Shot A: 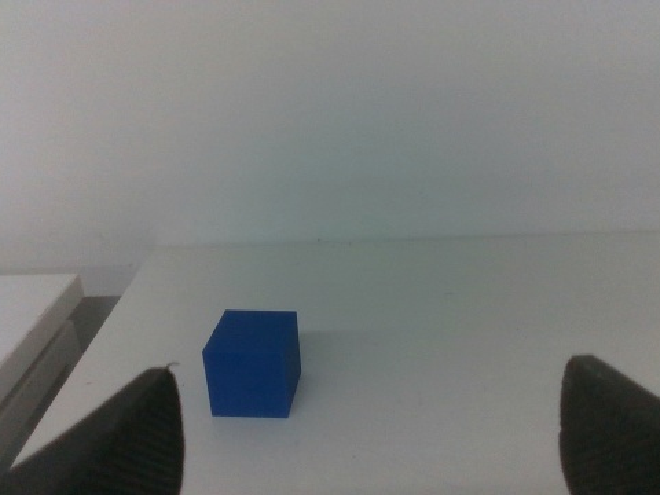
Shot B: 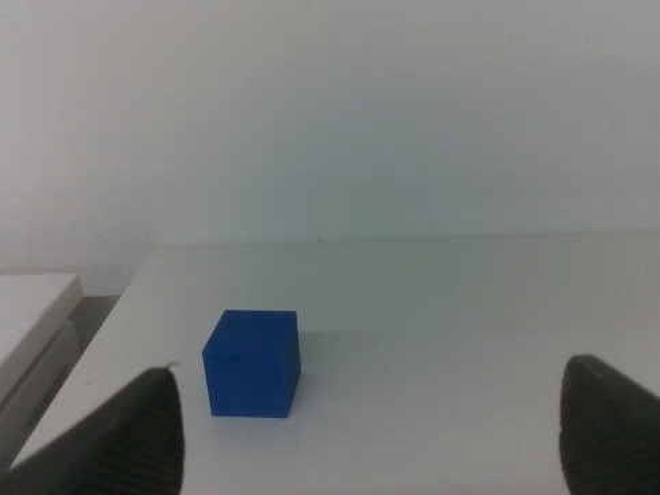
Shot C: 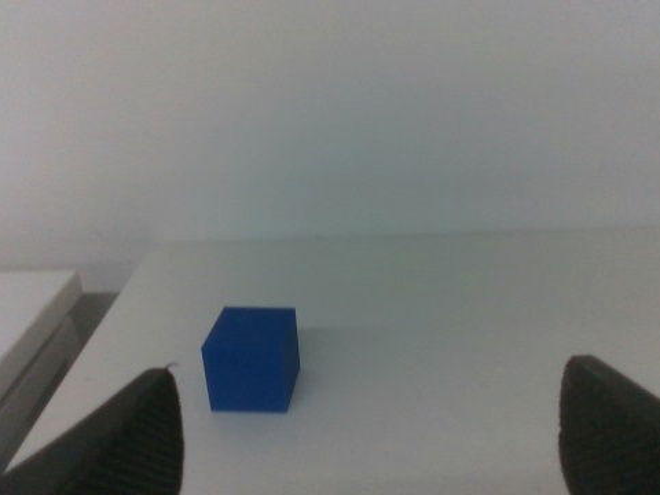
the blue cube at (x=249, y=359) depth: 38.9 centimeters.
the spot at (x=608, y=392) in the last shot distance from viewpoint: 9.7 centimeters.
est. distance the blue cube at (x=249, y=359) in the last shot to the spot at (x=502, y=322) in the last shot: 21.2 centimeters.
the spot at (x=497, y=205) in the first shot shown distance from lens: 62.2 centimeters.
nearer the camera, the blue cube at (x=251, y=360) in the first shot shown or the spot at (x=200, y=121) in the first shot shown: The blue cube at (x=251, y=360) in the first shot shown.
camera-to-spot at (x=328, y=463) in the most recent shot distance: 37.0 centimeters.
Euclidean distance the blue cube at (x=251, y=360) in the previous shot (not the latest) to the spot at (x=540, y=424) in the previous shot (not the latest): 18.5 centimeters.
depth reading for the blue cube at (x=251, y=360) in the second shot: 38.6 centimeters.
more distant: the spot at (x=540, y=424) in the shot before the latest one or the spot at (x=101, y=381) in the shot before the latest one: The spot at (x=101, y=381) in the shot before the latest one.
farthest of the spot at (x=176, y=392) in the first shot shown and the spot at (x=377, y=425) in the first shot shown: The spot at (x=377, y=425) in the first shot shown.
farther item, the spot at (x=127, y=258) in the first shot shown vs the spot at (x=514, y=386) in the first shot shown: The spot at (x=127, y=258) in the first shot shown.
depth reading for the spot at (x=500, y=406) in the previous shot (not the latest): 40.4 centimeters.
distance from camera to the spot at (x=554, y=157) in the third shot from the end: 59.8 centimeters.
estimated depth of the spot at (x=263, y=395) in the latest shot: 40.3 centimeters.
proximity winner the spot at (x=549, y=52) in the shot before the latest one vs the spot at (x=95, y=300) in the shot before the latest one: The spot at (x=549, y=52) in the shot before the latest one.
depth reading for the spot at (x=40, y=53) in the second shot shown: 57.6 centimeters.
